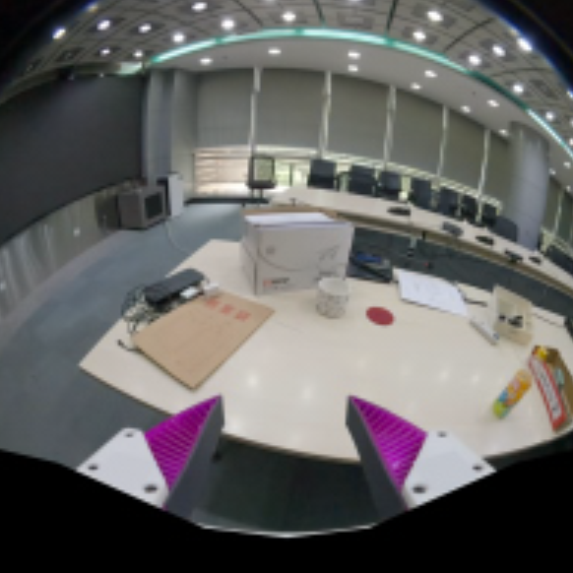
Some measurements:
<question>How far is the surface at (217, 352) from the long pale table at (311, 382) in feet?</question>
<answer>About 0.7 feet</answer>
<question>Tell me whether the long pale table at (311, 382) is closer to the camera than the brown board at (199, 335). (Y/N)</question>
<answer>Y</answer>
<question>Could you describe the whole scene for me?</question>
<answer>This is a wide fisheye view of a meeting room with pale tables, dark chairs, covered windows and many ceiling lights. On the nearest table are a white box, a patterned mug, a flat brown envelope-like item, a red disc, papers, a tangle of black cables and some colourful items. Two gripper fingers with magenta ridged inner surfaces reach in from the bottom.</answer>
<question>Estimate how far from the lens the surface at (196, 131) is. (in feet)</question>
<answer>About 14.5 feet</answer>
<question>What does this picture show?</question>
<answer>It shows a robot gripper facing a pale table scattered with various items in a large meeting room.</answer>
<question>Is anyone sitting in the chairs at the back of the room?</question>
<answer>No, they're empty.</answer>
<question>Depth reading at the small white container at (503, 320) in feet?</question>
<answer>About 2.2 feet</answer>
